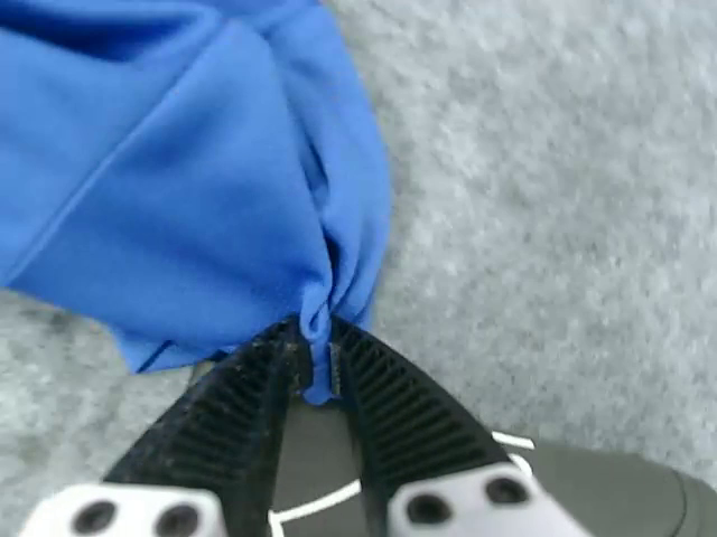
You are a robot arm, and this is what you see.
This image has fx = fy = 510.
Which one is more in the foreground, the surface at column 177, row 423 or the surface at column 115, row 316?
the surface at column 177, row 423
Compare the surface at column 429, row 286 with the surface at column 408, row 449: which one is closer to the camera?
the surface at column 408, row 449
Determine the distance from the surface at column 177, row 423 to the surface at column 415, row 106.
about 9.6 centimetres
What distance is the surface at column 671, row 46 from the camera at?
about 15.1 centimetres
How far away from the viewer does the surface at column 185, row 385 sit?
about 12.9 centimetres
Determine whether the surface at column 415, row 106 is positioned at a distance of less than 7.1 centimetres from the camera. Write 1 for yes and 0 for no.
0
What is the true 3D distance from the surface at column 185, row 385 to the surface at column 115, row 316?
about 2.6 centimetres
